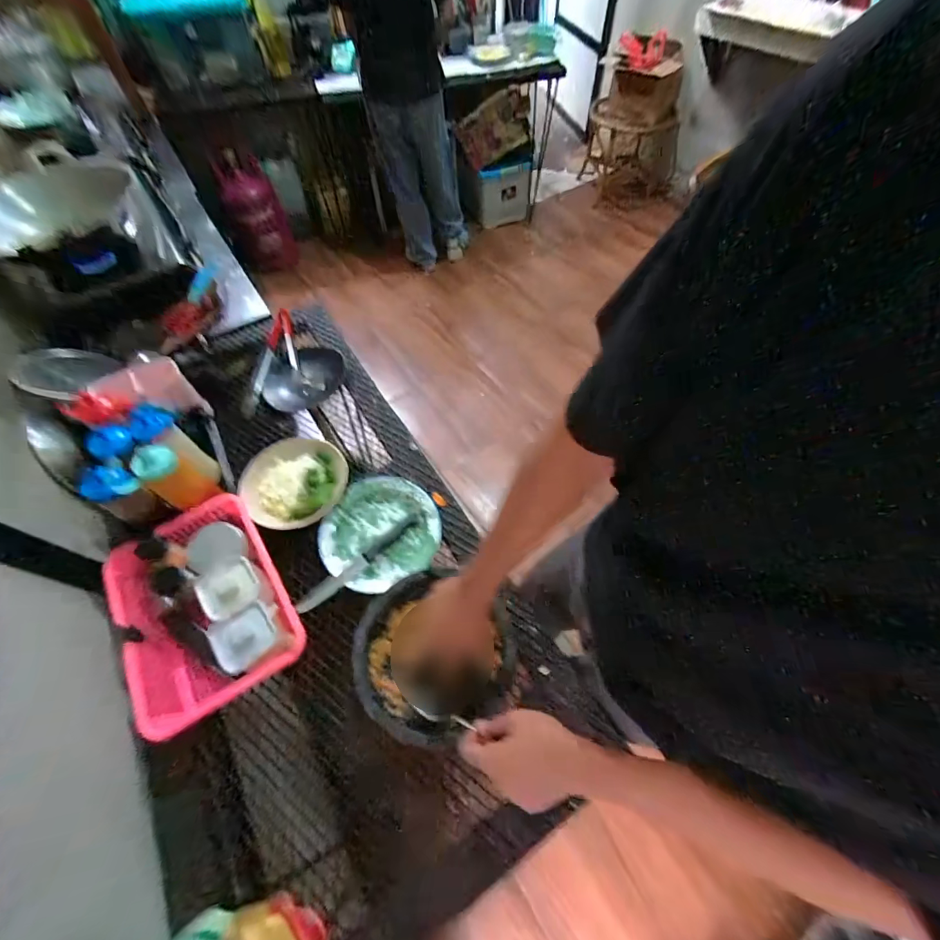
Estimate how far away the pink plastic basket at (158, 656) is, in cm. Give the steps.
Edge pixels: (130, 713), (303, 623)
Physical size parallel to the image plane ≈ 31.1 cm
Size in the image = sqrt((303 - 130)^2 + (713 - 623)^2) = 195 px
Focal length ≈ 400 px
Depth = focal length * physical size / size in the image = 400 * 31.1 / 195 = 63.8 cm
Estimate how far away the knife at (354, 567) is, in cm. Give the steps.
Edge pixels: (297, 612), (421, 515)
Physical size parallel to the image plane ≈ 27.8 cm
Size in the image = sqrt((421 - 297)^2 + (612 - 515)^2) = 157 px
Depth = focal length * physical size / size in the image = 400 * 27.8 / 157 = 70.8 cm
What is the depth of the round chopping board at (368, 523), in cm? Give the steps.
Edge pixels: (317, 534), (442, 534)
Physical size parallel to the image plane ≈ 23.1 cm
Size in the image = 442 - 317 = 125 px
Depth = focal length * physical size / size in the image = 400 * 23.1 / 125 = 73.9 cm
